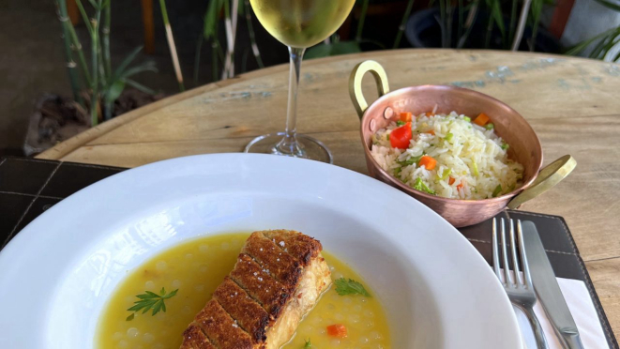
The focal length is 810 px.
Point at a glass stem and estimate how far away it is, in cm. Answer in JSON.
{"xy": [293, 106], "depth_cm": 63.1}
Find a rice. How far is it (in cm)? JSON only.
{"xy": [452, 157], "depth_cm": 59.7}
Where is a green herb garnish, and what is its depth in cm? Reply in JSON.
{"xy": [151, 302], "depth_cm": 51.5}
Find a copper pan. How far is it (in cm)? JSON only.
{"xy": [463, 106], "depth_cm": 65.3}
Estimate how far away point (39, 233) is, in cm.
51.1
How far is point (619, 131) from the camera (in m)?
0.721
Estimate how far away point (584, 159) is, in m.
0.686
